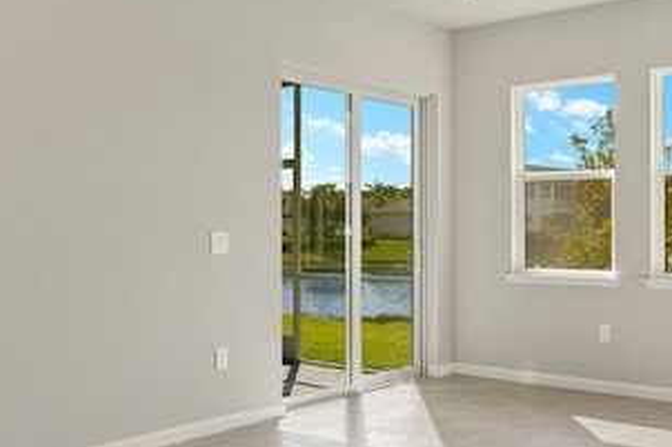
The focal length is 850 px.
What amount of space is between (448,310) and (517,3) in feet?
7.62

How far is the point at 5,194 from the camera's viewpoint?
12.7 feet

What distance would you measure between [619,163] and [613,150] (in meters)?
0.12

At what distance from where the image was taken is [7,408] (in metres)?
3.87

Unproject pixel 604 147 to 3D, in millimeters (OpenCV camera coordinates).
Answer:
(1840, -519, 5704)

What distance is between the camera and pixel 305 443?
4.45m

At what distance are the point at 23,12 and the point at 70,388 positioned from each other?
173cm

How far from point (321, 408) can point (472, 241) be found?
6.01 ft

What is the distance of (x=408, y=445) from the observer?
436 centimetres

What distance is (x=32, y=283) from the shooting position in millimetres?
3964

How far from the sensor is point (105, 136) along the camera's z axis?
4.25 metres

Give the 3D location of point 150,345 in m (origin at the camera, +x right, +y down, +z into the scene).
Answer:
(-0.94, 0.63, 4.45)

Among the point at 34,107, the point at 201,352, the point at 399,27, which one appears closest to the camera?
the point at 34,107

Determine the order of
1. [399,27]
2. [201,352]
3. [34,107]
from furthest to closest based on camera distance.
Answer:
1. [399,27]
2. [201,352]
3. [34,107]

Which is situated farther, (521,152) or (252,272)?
(521,152)

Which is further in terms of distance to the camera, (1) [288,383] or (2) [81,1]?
(1) [288,383]

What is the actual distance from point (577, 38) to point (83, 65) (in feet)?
10.9

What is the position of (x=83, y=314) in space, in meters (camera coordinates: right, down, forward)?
(-1.19, 0.43, 4.16)

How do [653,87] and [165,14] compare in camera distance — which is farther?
[653,87]

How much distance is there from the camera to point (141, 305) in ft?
14.5

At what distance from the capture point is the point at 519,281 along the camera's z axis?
19.9ft

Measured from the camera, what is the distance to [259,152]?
4991 millimetres

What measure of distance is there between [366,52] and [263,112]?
41.2 inches
